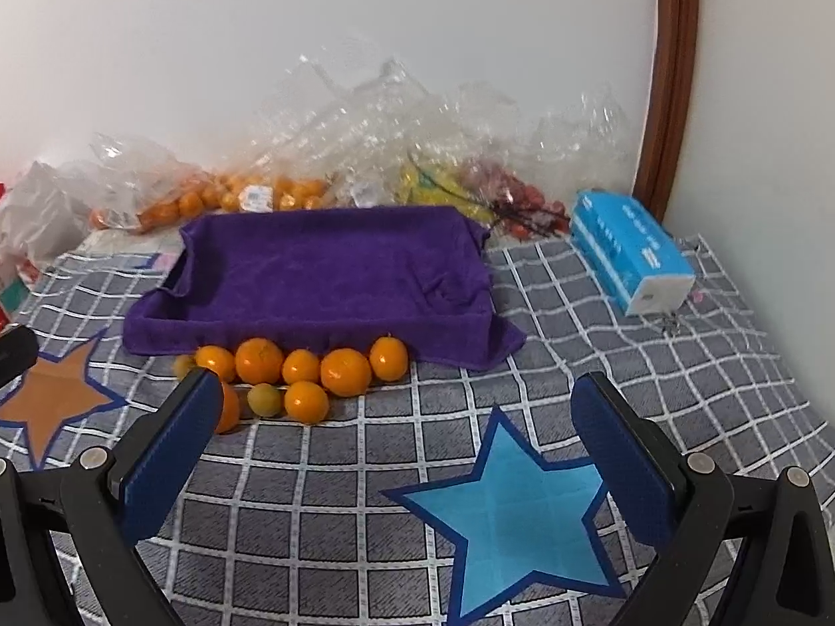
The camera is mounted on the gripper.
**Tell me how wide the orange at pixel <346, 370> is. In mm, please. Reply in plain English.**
About 40 mm.

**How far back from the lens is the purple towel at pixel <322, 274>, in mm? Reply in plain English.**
448 mm, roughly.

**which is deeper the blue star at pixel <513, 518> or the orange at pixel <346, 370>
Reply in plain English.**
The orange is more distant.

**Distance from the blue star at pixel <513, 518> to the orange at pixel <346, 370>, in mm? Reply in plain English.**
That's roughly 167 mm.

